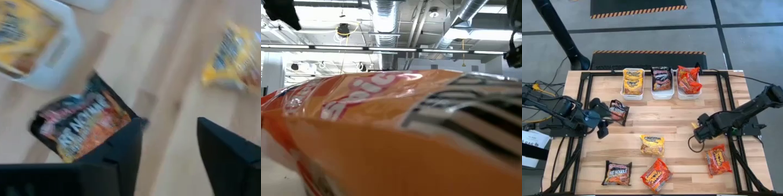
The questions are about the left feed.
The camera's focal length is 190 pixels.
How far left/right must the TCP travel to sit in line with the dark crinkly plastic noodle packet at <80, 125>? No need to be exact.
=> 11 cm left
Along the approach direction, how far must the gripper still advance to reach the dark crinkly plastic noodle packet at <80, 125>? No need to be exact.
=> 13 cm
